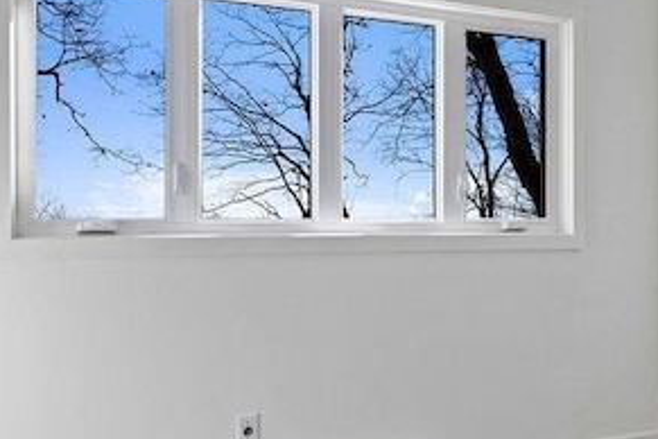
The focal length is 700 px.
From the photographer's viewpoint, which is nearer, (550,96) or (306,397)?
(306,397)

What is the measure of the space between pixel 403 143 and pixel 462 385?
3.43 feet

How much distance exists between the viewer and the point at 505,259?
3.00 meters

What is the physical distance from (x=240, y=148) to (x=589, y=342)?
1.81 meters

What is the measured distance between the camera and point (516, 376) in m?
3.02

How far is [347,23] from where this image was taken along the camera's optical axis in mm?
2854

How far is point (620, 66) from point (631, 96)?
0.49ft

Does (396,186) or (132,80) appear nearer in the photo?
(132,80)

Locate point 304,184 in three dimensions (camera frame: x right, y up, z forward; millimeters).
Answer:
(-97, 144, 2791)

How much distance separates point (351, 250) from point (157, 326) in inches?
30.8

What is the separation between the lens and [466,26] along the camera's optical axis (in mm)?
3047

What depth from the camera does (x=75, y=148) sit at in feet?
8.00

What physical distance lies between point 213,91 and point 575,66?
1655 mm

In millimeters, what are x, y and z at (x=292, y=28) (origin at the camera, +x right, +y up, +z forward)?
(-142, 770, 2772)

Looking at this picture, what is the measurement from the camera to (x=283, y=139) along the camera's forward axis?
2755 millimetres

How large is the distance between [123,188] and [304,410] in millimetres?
1059

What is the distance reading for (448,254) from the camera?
9.48ft

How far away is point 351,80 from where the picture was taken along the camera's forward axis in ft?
9.42

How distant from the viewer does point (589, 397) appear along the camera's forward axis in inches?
125

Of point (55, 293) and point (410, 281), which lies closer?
point (55, 293)

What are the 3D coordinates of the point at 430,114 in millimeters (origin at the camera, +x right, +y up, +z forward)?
(449, 463, 3026)
